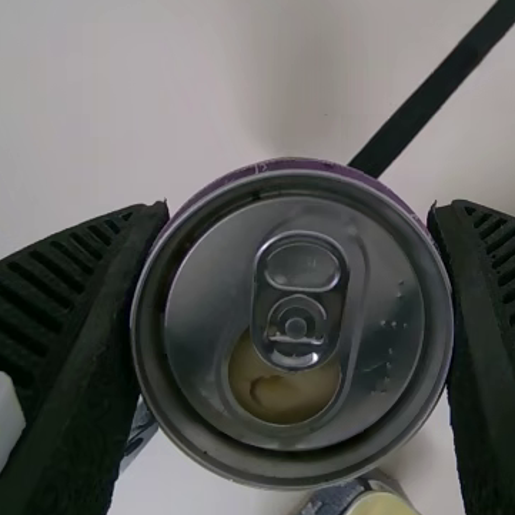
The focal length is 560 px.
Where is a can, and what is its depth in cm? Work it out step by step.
Pixel: (291, 307)
Edges: (292, 159), (292, 488)
Size in the image = 488 - 159 = 329 px
True size ≈ 5.5 cm
Depth = focal length × true size / size in the image = 560 × 5.5 / 329 = 9.4 cm
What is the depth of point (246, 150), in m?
0.315
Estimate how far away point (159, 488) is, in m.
0.309
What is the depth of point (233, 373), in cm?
9.2
